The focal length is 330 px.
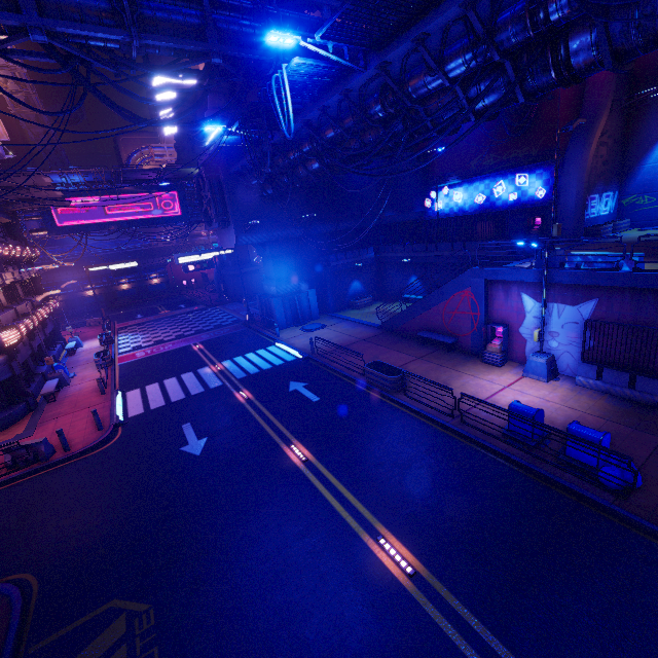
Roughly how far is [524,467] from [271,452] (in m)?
8.48

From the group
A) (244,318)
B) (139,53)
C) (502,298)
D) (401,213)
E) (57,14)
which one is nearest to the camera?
(57,14)

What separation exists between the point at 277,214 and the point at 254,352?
1078 cm

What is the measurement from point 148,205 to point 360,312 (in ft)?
91.8

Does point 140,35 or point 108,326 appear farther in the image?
point 108,326

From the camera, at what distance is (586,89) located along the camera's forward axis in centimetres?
2261

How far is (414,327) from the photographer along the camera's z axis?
2125cm

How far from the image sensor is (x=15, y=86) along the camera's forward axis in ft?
99.0

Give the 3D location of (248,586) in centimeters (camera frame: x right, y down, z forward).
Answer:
(-191, 609, 777)

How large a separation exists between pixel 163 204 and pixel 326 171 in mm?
29314

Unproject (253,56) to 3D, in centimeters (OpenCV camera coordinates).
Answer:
(-281, -1015, 1223)

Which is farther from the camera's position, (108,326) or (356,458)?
(108,326)

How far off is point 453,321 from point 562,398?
6796mm

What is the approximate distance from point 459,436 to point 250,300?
36.3 meters

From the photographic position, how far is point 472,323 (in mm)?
17484

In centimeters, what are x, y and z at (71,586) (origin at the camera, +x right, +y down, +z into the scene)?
(-656, 656, 838)

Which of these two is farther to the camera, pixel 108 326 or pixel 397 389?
pixel 108 326

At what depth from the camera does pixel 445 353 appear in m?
18.5

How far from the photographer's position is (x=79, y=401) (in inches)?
751

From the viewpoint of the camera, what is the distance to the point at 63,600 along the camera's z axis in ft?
26.4

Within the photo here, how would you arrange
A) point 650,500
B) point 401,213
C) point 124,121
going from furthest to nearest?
point 124,121 > point 401,213 > point 650,500

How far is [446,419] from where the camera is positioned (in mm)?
12602

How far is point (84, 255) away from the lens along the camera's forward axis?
173 ft
